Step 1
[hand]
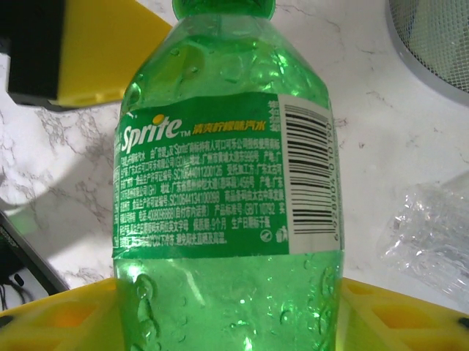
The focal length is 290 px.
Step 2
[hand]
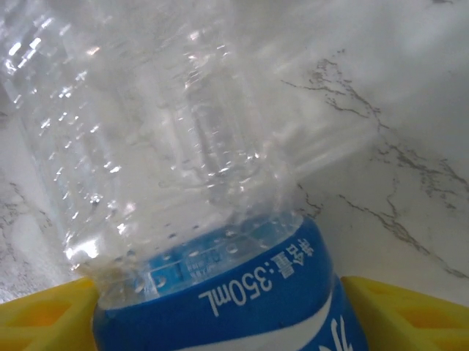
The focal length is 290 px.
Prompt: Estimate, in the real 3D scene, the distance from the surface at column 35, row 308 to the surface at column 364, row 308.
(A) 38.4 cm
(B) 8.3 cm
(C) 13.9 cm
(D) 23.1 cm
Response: (B) 8.3 cm

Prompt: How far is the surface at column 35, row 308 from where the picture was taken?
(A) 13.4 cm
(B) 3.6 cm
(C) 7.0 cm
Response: (C) 7.0 cm

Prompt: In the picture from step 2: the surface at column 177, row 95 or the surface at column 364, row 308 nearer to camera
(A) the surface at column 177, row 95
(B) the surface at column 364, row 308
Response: (B) the surface at column 364, row 308

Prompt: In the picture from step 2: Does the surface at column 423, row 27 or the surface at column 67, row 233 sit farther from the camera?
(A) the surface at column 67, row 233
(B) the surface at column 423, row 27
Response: (A) the surface at column 67, row 233

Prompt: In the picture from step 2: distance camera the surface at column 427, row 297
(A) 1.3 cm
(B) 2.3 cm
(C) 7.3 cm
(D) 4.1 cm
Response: (C) 7.3 cm

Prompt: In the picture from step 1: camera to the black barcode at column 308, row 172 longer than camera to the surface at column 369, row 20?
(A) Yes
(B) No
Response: (B) No

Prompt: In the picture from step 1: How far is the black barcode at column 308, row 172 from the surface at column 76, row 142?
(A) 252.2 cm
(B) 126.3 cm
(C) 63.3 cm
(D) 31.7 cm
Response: (D) 31.7 cm

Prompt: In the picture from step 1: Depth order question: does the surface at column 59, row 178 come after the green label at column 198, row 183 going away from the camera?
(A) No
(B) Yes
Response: (B) Yes

